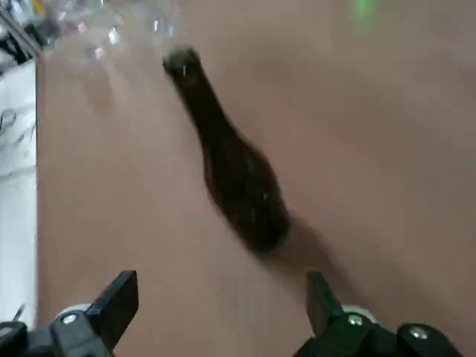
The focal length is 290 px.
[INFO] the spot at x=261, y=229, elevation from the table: 54mm
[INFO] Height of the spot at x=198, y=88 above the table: 265mm
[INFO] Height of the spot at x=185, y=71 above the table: 282mm
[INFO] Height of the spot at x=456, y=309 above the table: 0mm
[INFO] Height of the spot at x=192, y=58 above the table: 286mm
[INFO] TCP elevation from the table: 259mm
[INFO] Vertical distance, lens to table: 408mm
